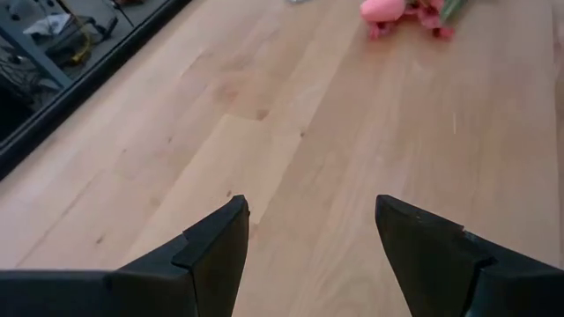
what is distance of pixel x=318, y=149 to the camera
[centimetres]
25 centimetres
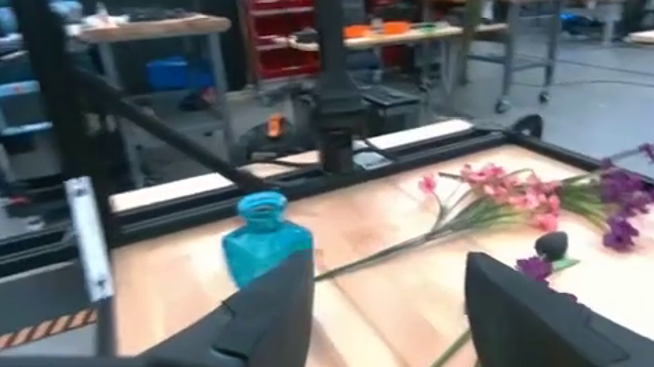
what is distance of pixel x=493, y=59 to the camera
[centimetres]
392 centimetres
